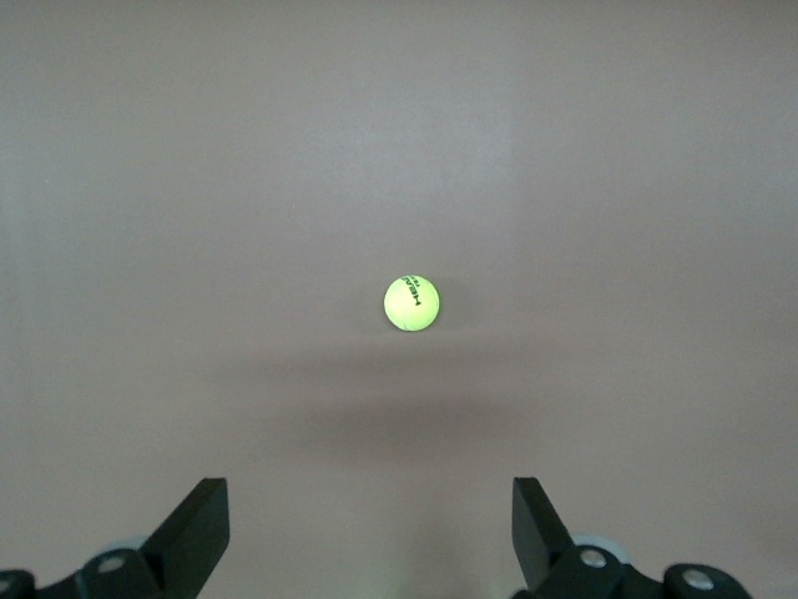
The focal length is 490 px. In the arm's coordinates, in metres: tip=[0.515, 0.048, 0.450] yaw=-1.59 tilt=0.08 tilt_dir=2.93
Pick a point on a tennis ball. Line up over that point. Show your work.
Tennis ball: at (412, 296)
Going straight down, the gripper lands at: (399, 299)
Error right in the picture: about 0.014 m
Error up in the picture: about 0.004 m
Picture right, in the arm's axes = (cos(yaw), sin(yaw)) = (cos(-1.59), sin(-1.59)) = (-0.019, -1.000)
Picture up, in the arm's axes = (-sin(yaw), cos(yaw)) = (1.000, -0.019)
Move = error right * picture right + error up * picture up = 0.014 * (-0.019, -1.000) + 0.004 * (1.000, -0.019) = (0.004, -0.014) m
Target = tip + move = (0.515, 0.048) + (0.004, -0.014) = (0.519, 0.034) m
Length of the move = sqrt(0.004^2 + (-0.014)^2) = 0.015 m
Lined up already (within 0.02 m)? 0.015 < 0.02, so yes
